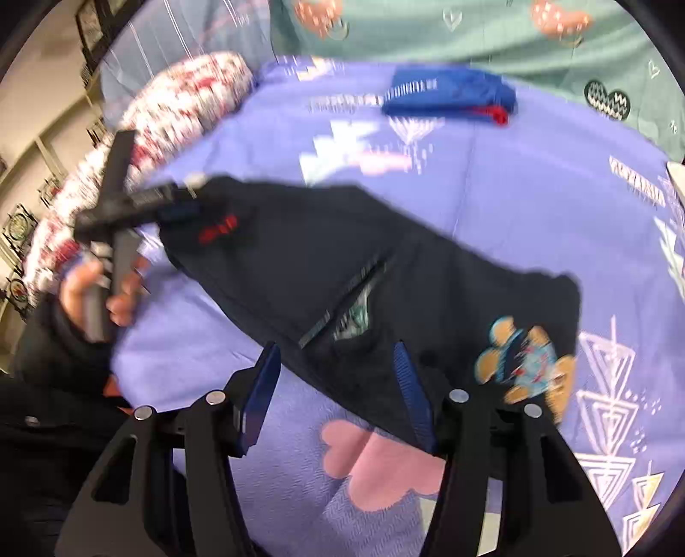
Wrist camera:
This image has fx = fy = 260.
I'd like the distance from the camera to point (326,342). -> 20 cm
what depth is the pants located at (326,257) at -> 24 cm
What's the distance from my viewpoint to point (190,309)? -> 25 cm
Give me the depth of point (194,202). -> 23 cm
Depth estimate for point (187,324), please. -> 24 cm
